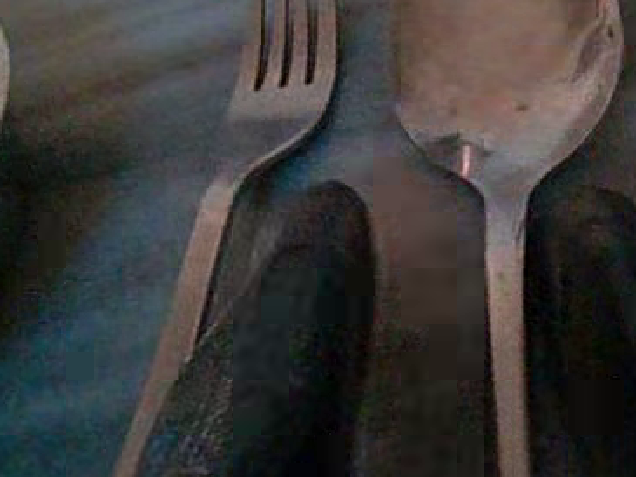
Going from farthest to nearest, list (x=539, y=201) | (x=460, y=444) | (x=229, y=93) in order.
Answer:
(x=229, y=93) > (x=539, y=201) > (x=460, y=444)

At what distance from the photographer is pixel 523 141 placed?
11.3 centimetres

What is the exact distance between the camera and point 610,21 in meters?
0.11

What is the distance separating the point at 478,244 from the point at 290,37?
65mm

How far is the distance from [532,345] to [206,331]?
4.5 cm

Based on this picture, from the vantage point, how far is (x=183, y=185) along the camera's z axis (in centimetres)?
12.9

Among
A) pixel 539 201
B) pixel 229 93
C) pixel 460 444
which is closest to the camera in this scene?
pixel 460 444

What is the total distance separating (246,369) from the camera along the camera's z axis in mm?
67

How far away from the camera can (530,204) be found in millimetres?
108

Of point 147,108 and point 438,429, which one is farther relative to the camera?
point 147,108

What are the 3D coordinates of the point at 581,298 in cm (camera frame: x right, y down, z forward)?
(3.2, 0.7, 8.2)

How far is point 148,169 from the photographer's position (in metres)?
0.14

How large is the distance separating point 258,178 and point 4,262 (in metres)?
0.05

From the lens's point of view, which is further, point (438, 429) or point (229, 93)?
point (229, 93)

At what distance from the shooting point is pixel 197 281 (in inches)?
4.36

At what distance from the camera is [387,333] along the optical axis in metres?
0.09

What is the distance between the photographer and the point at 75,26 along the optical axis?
17.5cm

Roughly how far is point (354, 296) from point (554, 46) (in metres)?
0.06

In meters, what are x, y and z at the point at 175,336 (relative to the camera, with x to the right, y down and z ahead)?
(-0.020, 0.014, 0.106)

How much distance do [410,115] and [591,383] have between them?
0.06 meters

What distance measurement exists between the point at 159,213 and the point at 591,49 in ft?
0.26

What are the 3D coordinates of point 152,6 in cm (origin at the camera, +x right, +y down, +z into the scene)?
(-3.9, -5.5, 16.7)

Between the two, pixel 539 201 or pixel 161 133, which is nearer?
pixel 539 201
